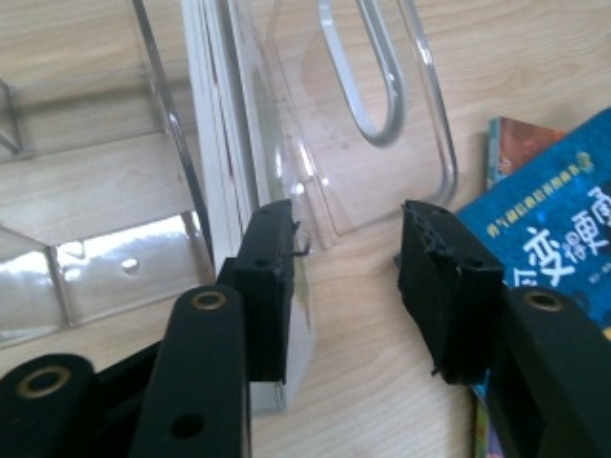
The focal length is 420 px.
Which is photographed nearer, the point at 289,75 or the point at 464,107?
the point at 289,75

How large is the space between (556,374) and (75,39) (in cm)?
29.9

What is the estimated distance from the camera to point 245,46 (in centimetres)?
13.8

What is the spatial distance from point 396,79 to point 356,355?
0.585 feet

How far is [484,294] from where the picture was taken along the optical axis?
0.078 m

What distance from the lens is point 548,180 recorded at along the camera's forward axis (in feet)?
0.932

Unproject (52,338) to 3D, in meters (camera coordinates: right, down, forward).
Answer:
(-0.138, 0.060, 0.226)

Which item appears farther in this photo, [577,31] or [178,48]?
[577,31]

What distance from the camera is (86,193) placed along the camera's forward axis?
242mm

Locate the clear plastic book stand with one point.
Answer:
[46,237]

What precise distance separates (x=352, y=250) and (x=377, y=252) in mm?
18

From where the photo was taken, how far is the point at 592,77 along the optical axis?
0.348 metres

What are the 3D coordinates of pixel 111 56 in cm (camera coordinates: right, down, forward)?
(-12.1, -10.8, 25.8)

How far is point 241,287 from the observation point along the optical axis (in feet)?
0.256

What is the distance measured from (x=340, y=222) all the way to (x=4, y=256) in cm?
19.6

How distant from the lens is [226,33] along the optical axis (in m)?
0.137

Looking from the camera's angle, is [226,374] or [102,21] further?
[102,21]

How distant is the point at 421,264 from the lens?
96mm
